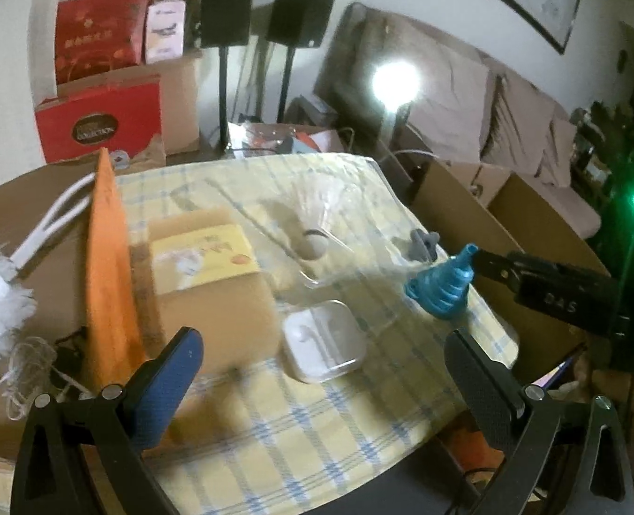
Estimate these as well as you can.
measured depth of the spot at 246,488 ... 5.5 inches.
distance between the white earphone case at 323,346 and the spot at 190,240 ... 5.0 inches.
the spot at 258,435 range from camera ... 6.6 inches.
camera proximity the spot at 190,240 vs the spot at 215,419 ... The spot at 215,419.
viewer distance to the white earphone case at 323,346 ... 8.5 inches.
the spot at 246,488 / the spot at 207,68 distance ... 43.1 inches.
